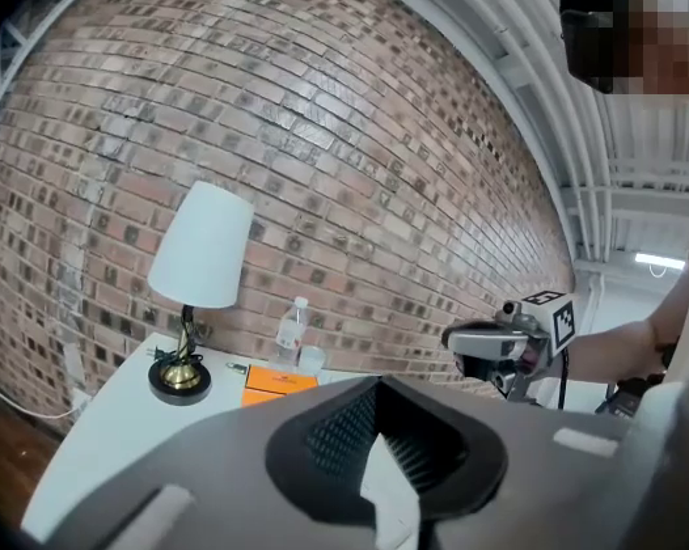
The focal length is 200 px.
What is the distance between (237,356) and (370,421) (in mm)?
561

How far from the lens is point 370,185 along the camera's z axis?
59.7 centimetres

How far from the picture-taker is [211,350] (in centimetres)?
49.7

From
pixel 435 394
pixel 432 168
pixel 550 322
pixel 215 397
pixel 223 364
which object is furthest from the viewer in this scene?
pixel 432 168

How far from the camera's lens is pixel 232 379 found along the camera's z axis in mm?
425

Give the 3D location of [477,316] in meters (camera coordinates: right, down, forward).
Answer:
(0.741, 0.232, 0.943)

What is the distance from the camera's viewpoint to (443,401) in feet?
0.224

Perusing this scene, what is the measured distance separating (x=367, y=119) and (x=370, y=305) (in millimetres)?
628

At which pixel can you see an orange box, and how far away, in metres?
(279, 385), 0.367 metres

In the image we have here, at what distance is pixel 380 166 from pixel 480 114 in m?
0.771

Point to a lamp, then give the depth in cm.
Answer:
[201, 258], 27.2 cm

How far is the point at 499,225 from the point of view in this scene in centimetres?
90.1

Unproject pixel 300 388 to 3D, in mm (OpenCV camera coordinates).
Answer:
(-97, 237, 382)

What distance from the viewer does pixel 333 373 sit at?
0.632 m

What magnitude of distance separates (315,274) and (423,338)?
55.9cm

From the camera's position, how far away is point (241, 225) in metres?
0.315

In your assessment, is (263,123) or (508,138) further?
(508,138)

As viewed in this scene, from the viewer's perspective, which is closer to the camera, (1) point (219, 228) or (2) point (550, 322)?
(2) point (550, 322)

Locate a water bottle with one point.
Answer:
(292,331)

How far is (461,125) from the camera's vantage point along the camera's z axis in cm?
69.2
